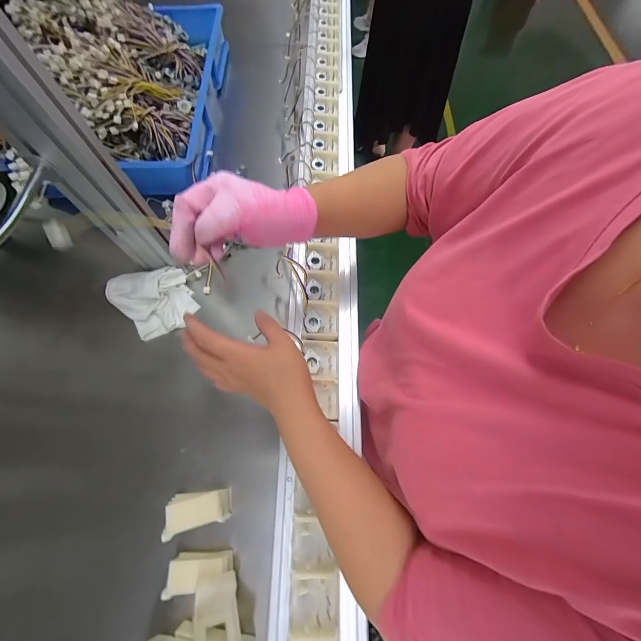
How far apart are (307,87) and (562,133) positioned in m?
0.570

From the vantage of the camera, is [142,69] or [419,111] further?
[419,111]

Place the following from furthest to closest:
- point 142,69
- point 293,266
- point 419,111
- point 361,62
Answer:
point 361,62, point 419,111, point 142,69, point 293,266

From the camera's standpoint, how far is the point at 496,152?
23.5cm

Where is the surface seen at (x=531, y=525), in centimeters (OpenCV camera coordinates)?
(11.2, 10.9, 15.8)

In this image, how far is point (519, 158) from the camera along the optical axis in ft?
0.706

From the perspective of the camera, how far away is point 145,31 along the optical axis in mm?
693

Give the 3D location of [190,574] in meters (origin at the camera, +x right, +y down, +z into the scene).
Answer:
(-0.172, 0.336, 0.393)

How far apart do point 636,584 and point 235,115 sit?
111.0 cm

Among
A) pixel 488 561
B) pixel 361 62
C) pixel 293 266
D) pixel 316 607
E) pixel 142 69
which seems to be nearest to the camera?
pixel 488 561

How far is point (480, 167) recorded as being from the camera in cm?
24.8

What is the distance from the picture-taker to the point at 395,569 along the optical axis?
22.5 cm

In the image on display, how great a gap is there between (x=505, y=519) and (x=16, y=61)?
55.2 centimetres

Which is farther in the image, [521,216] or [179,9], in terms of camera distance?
[179,9]

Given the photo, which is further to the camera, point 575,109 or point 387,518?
point 387,518

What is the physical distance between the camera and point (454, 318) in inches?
9.47

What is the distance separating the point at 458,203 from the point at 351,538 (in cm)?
30.5

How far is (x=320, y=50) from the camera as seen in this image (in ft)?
2.166

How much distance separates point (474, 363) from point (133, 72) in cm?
87.9

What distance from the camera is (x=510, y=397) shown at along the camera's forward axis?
18.8 centimetres

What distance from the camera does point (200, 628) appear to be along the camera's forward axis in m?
0.377

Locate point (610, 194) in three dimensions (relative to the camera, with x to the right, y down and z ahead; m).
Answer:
(0.166, -0.072, 0.170)

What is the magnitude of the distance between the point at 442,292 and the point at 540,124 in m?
0.132
